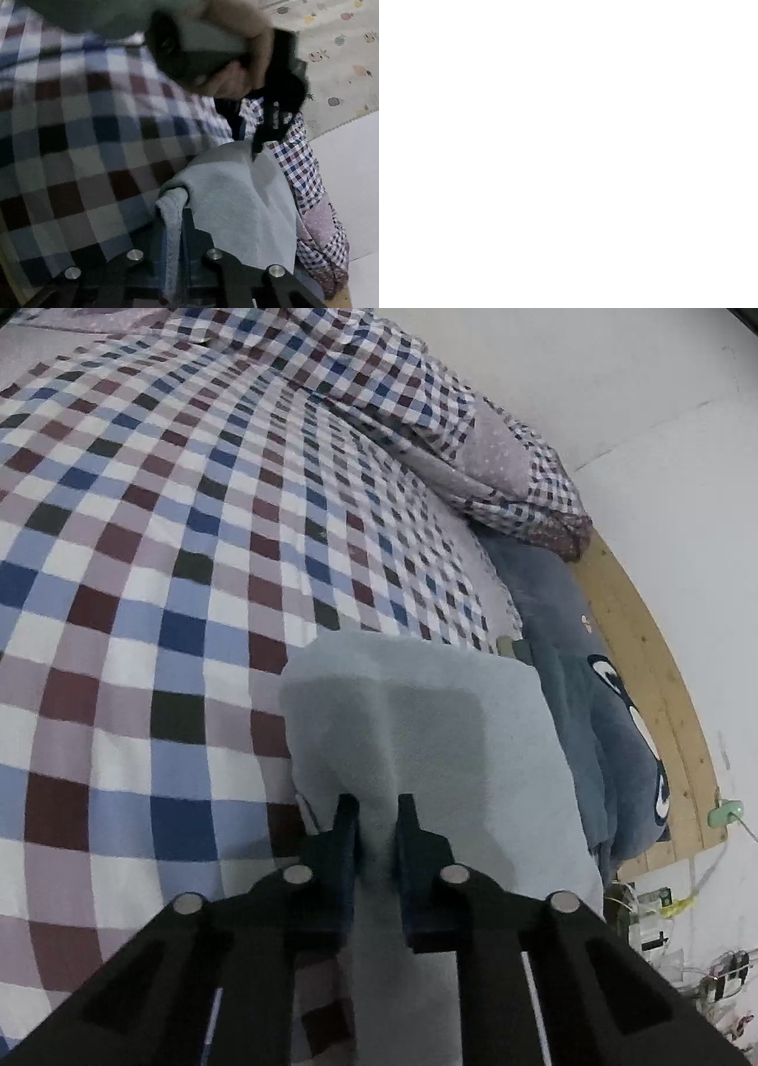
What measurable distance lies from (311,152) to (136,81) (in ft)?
3.294

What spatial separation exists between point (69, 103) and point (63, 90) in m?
0.015

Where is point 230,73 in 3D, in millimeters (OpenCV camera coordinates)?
(28, -54, 129)

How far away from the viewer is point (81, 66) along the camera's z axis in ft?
0.522

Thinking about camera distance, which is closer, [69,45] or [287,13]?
[69,45]

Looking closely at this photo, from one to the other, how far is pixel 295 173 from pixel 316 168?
0.198 m

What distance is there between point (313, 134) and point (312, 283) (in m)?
0.969

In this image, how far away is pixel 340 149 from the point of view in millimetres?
1154

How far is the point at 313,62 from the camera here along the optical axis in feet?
3.871

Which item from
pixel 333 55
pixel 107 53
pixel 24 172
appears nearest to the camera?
pixel 24 172

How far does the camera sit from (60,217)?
0.118m

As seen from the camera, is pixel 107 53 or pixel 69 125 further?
pixel 107 53

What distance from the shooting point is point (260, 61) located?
13.5cm

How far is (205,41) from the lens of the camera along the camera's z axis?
0.110m

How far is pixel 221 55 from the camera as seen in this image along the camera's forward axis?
119mm

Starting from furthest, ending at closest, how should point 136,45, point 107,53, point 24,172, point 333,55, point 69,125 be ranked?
point 333,55 > point 136,45 > point 107,53 > point 69,125 > point 24,172

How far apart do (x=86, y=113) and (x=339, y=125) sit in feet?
5.039

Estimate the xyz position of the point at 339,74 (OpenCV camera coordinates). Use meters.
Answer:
(1.099, -0.586, 1.104)

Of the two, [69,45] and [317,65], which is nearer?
[69,45]

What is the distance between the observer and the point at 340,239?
0.890m

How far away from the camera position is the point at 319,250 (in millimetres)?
858

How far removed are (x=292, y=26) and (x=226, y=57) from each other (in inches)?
63.08

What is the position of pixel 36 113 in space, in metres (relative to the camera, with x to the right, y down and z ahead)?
(-0.121, -0.034, 0.127)
